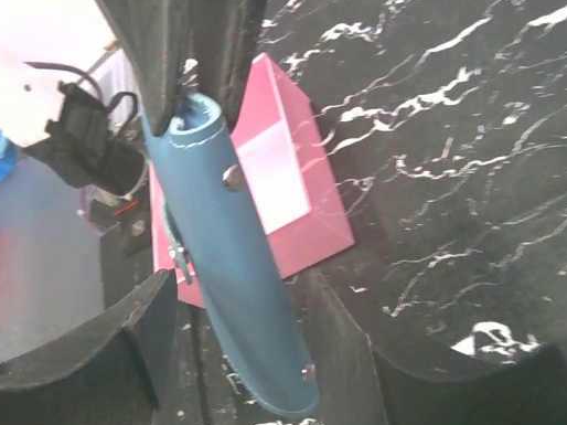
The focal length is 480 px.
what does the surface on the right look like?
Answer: black marble pattern with white veins
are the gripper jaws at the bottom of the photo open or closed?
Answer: they're open, with a gap between them.
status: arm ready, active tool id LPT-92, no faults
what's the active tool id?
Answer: LPT-92
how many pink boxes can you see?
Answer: there's one pink box.
